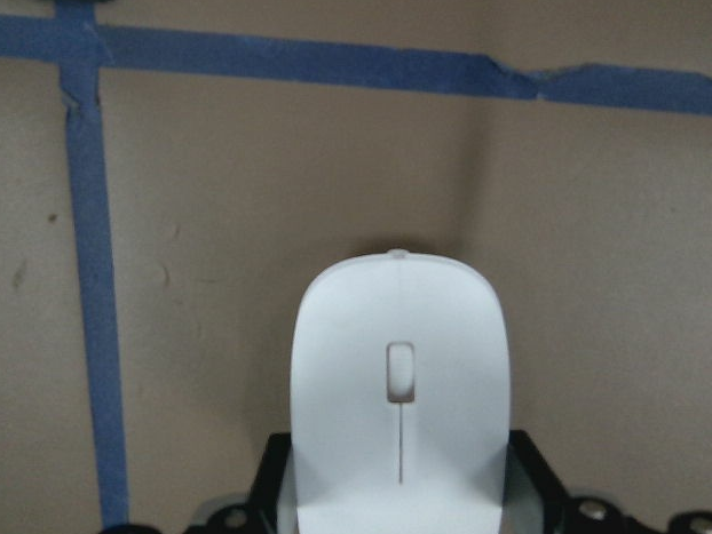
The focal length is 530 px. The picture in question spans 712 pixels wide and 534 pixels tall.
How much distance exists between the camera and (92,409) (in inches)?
6.66

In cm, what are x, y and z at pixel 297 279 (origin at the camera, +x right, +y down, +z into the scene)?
(-1.7, 0.4, 15.4)

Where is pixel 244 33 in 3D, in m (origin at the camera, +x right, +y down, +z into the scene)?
(-0.028, -0.058, 0.133)

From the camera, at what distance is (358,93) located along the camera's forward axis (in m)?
0.137

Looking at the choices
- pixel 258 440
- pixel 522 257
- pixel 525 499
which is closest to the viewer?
pixel 525 499

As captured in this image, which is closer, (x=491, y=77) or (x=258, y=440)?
(x=491, y=77)

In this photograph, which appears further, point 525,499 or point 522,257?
point 522,257

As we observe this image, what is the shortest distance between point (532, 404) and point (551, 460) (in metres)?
0.023

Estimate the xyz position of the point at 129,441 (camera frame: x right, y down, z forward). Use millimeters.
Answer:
(-73, 57, 173)

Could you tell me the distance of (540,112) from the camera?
0.453ft

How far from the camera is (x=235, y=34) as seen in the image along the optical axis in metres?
0.133

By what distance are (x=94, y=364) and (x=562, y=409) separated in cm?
14.6

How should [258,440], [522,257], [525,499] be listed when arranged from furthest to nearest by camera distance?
[258,440] → [522,257] → [525,499]

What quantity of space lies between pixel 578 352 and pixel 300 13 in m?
0.123

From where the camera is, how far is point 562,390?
164 mm

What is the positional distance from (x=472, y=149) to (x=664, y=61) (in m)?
0.052

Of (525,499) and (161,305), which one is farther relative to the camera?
(161,305)

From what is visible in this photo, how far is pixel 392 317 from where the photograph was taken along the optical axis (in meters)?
0.138

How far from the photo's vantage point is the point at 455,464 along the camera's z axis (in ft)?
0.464

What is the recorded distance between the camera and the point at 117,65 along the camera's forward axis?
13.6 cm

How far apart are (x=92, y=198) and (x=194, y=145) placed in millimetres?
33

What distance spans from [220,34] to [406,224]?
6.8 centimetres

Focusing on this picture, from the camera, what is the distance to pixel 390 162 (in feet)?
0.469
